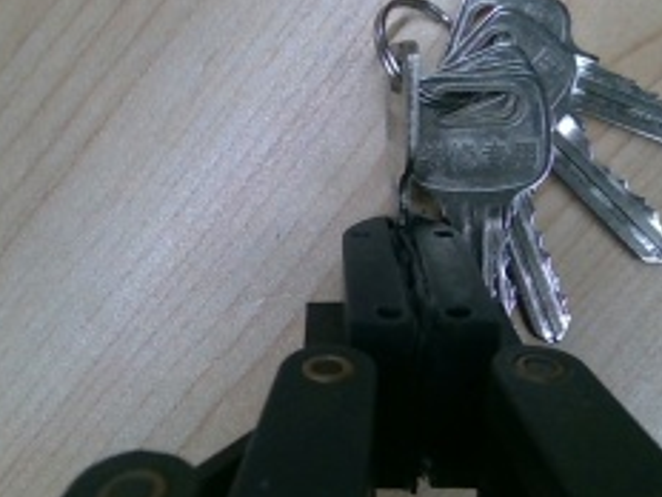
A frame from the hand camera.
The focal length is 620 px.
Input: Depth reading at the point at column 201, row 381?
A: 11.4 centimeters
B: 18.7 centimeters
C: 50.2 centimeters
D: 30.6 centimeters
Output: A
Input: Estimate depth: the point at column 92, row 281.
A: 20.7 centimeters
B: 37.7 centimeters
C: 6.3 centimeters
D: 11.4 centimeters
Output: D
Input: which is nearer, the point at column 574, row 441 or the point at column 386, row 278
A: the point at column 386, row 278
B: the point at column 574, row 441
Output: B
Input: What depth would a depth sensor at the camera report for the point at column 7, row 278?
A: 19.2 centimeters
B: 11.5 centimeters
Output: B
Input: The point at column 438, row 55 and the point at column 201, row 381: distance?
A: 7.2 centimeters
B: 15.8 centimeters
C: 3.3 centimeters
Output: A
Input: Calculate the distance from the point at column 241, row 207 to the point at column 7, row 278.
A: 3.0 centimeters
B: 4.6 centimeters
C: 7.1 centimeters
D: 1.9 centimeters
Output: B
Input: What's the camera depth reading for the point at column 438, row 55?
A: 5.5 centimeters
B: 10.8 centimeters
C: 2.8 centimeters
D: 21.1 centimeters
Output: B
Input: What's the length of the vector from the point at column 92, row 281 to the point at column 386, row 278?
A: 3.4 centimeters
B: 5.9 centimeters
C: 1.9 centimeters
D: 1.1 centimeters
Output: B
